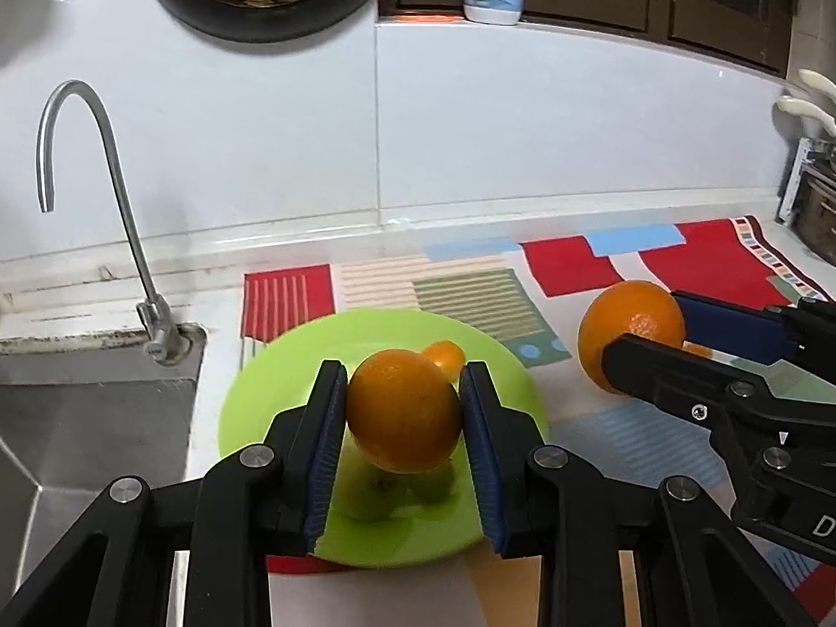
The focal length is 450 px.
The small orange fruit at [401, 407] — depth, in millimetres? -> Estimated at 106 millimetres.
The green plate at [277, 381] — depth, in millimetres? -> Estimated at 315 millimetres.
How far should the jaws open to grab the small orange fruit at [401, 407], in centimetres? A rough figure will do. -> Around 3 centimetres across.
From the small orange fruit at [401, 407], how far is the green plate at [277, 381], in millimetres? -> approx 234 millimetres
